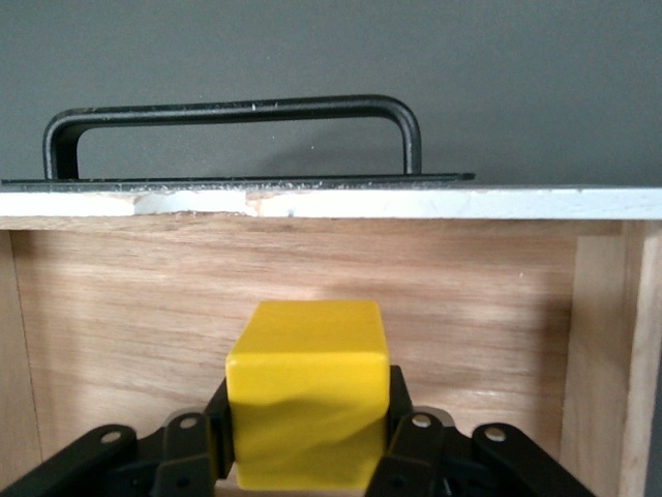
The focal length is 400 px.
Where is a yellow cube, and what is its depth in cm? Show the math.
Location: (306, 367)
Endpoints: (229, 395), (388, 395)
Apparent size = 388 - 229 = 159 px
Real size ≈ 4.8 cm
Distance = focal length · real size / apparent size = 400 · 4.8 / 159 = 12.1 cm
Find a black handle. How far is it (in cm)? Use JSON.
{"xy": [63, 134], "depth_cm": 17.3}
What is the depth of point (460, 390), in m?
0.199
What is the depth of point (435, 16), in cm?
27.1
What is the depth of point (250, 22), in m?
0.288
